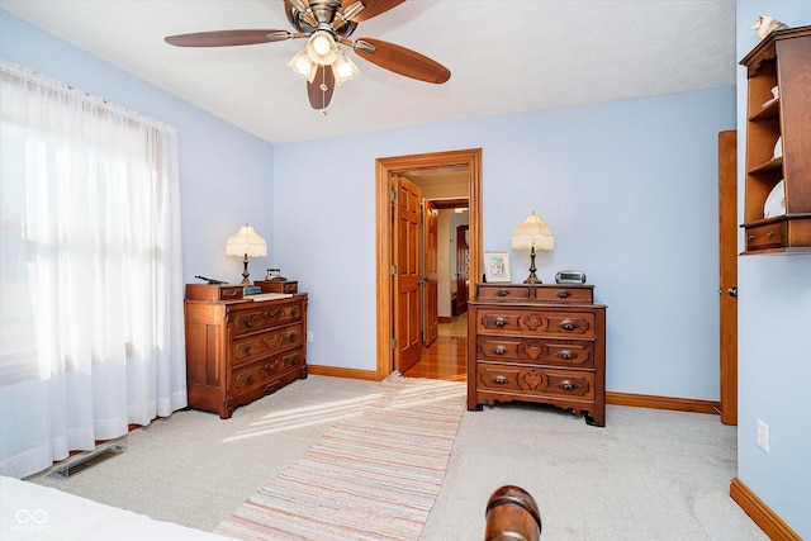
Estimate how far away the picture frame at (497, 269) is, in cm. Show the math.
Edge pixels: (497, 252), (497, 282)
Physical size: about 26.7 cm
Apparent size = 282 - 252 = 30 px
Focal length: about 360 px
Distance from the camera = focal length * physical size / apparent size = 360 * 26.7 / 30 = 320.4 cm
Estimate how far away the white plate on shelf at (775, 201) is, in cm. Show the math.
Edge pixels: (780, 180), (781, 215)
Physical size: about 13.5 cm
Apparent size = sqrt((781 - 780)^2 + (215 - 180)^2) = 35 px
Distance from the camera = focal length * physical size / apparent size = 360 * 13.5 / 35 = 138.9 cm
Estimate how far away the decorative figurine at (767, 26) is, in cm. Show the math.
Edge pixels: (757, 36), (785, 23)
Physical size: about 11.7 cm
Apparent size = sqrt((785 - 757)^2 + (36 - 23)^2) = 31 px
Distance from the camera = focal length * physical size / apparent size = 360 * 11.7 / 31 = 135.9 cm
